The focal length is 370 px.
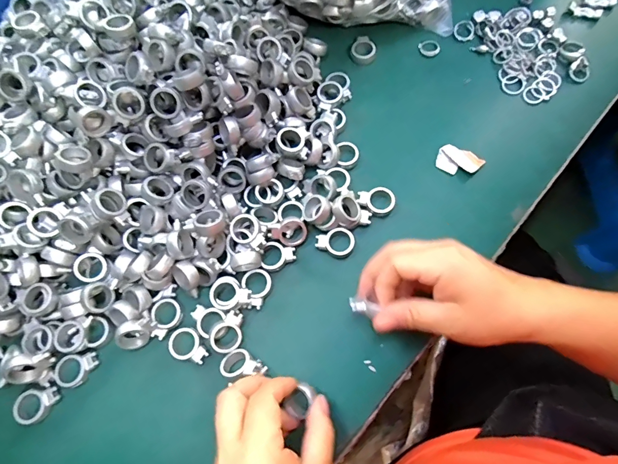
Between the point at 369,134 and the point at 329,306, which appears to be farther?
the point at 369,134

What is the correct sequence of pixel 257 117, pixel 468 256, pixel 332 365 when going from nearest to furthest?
pixel 468 256 < pixel 332 365 < pixel 257 117

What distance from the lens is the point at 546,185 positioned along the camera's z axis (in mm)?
347

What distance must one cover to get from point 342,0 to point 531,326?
0.336 m

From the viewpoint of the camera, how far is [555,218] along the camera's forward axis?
0.954 metres

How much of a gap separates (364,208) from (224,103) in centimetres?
15.7

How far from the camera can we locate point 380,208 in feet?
1.131

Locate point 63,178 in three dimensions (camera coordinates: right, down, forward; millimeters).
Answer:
(-216, -47, 329)

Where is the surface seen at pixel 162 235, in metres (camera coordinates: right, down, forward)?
(-0.126, 0.003, 0.322)

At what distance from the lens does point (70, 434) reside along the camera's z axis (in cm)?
30.3

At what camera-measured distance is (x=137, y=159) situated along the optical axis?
337 millimetres

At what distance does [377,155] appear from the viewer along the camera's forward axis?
375mm

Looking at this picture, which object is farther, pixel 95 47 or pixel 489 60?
pixel 489 60

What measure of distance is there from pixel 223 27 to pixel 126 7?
86 mm

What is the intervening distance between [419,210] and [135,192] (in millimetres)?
257

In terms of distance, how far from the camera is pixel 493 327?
25.1 centimetres

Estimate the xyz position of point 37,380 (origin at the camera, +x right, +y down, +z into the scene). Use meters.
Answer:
(-0.223, 0.122, 0.307)

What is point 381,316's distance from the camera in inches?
10.59

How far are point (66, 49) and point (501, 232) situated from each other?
430 millimetres

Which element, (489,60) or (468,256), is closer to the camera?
(468,256)

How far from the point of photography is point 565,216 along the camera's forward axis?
946mm

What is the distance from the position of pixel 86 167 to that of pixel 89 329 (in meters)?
0.138

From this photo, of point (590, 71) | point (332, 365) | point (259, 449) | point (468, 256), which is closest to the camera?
point (259, 449)
